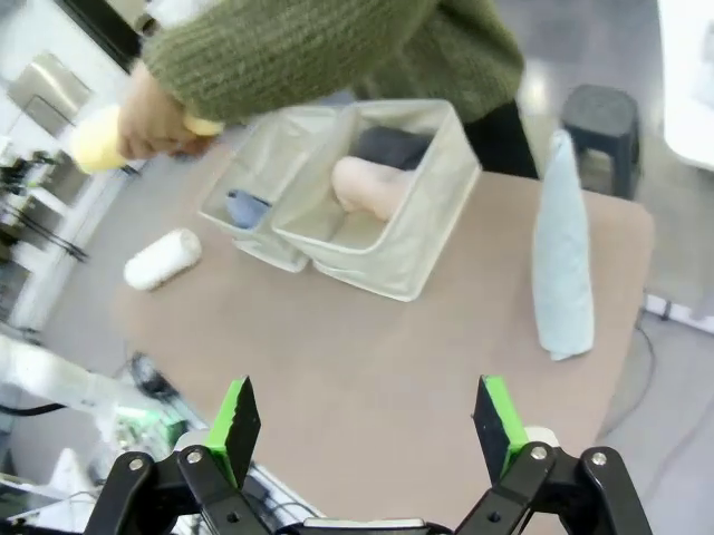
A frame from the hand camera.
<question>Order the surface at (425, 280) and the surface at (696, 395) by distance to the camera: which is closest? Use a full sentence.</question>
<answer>The surface at (425, 280) and the surface at (696, 395) differ in depth, and the closer of them is the surface at (425, 280).</answer>
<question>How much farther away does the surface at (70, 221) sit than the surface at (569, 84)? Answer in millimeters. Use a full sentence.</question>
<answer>Relative to the surface at (569, 84), the surface at (70, 221) is further back by 1705 millimeters.</answer>
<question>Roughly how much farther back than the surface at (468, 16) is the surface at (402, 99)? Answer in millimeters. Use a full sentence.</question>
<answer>The extra depth of the surface at (402, 99) over the surface at (468, 16) is 192 millimeters.</answer>
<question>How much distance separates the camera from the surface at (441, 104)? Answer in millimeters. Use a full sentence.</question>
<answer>The surface at (441, 104) has a depth from the camera of 571 millimeters.</answer>
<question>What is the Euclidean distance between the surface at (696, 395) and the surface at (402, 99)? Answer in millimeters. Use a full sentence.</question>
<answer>Taking depth into account, the surface at (696, 395) and the surface at (402, 99) are 1304 millimeters apart.</answer>
